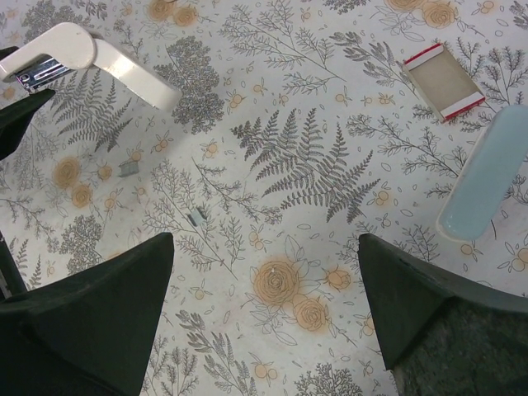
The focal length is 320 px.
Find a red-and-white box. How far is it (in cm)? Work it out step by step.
Position in the image: (439, 77)
Endpoints: (422, 98), (461, 68)
Size in the image = √((461 - 422)² + (98 - 68)²) = 49 px
Real size ≈ 4.3 cm
Distance from the camera = focal length · real size / size in the image = 320 · 4.3 / 49 = 28.1 cm
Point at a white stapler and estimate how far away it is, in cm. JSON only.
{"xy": [67, 49], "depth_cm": 19.1}
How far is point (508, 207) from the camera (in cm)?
26.0
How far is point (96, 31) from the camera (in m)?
0.428
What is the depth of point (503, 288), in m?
0.250
